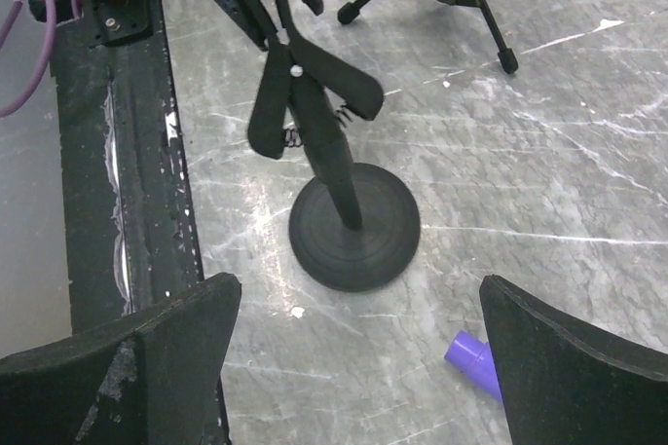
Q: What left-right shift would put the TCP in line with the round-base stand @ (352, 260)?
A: Something like 1.2 cm left.
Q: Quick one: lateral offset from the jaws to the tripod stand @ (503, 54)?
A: Looks like 12.1 cm right.
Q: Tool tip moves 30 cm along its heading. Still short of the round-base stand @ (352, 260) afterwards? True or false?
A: false
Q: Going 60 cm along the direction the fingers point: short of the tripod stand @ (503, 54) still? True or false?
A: false
